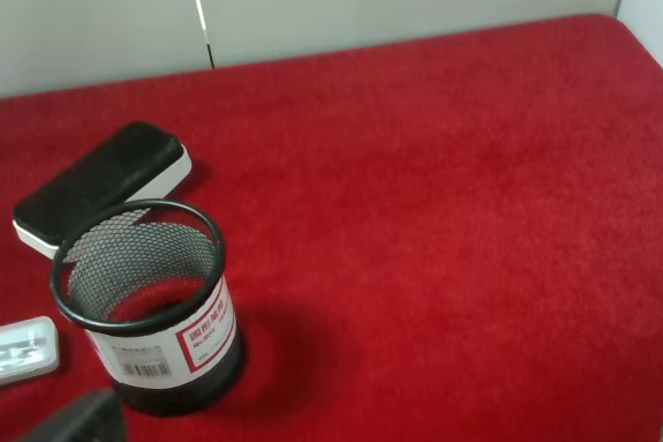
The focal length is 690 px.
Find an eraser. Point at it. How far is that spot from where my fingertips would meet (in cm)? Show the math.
Where the fingertips would meet: at (393, 435), depth ≈ 12.0 cm
Eraser: at (98, 184), depth ≈ 49.7 cm
Forward = object depth − fingertip depth = 49.7 − 12.0 = 37.7 cm
Right of the fingertips ≈ -19.5 cm
Down from the fingertips ≈ -8.2 cm
Total distance = √(forward² + right² + down²) = √(37.7² + (-19.5)² + (-8.2)²) = 43.2 cm
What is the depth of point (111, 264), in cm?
40.3
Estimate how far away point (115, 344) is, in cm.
35.4
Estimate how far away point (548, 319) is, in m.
0.444
